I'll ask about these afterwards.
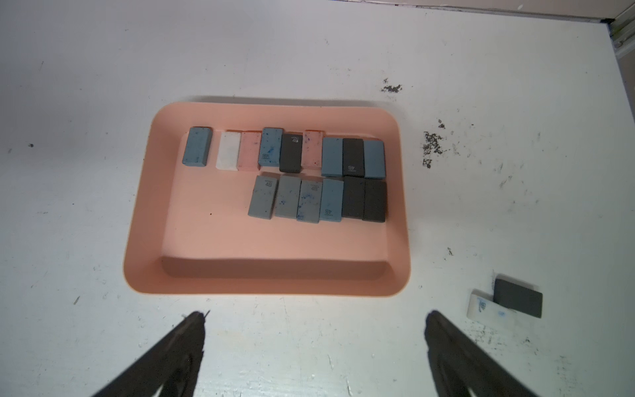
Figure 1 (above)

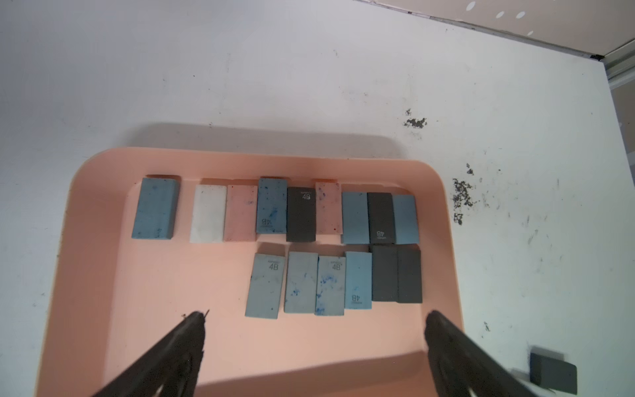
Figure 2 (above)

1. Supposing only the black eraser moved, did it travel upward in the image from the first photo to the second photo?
yes
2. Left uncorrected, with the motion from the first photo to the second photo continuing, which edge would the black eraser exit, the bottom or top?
top
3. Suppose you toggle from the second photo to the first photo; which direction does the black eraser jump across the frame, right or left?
right
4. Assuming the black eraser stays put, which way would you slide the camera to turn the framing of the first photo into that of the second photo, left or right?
right
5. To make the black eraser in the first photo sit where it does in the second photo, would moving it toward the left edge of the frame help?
yes
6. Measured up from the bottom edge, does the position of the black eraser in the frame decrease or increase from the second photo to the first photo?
decrease
